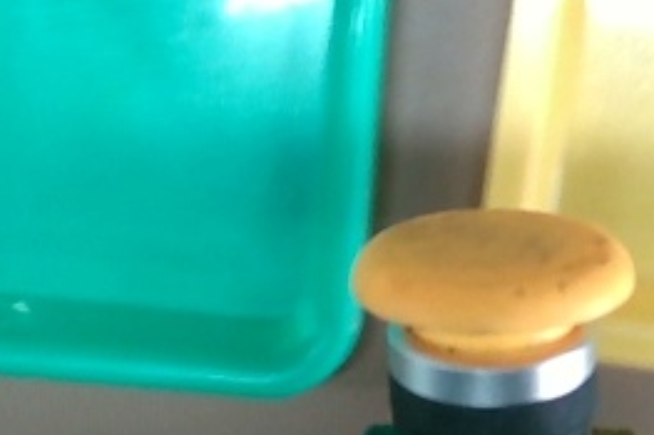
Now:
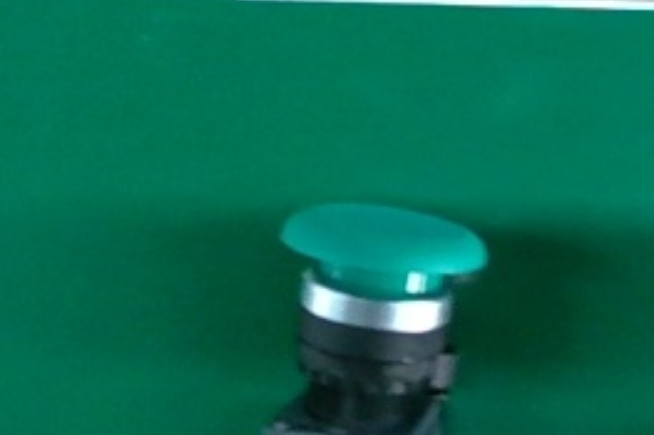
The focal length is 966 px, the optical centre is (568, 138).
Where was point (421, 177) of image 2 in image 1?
out of view
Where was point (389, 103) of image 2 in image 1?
out of view
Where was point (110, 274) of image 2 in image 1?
out of view
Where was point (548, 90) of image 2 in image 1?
out of view
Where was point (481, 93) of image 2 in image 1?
out of view
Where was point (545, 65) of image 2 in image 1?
out of view
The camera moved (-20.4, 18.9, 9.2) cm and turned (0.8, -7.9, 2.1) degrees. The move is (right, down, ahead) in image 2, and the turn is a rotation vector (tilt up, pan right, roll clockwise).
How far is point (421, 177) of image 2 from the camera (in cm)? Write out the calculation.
Same point in image 1: out of view, so can't triangulate
Depth by eye ~ 20.0 cm
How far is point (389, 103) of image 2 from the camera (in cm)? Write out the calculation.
Same point in image 1: out of view, so can't triangulate
Depth by eye ~ 19.9 cm
